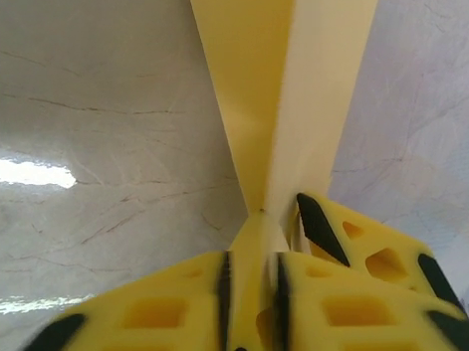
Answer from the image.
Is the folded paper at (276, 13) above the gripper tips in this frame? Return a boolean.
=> True
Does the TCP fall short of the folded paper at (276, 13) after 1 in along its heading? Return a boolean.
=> True
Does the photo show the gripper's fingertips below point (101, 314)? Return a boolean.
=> False
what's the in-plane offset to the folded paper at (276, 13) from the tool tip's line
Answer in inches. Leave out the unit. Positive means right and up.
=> (+0.3, +2.0)
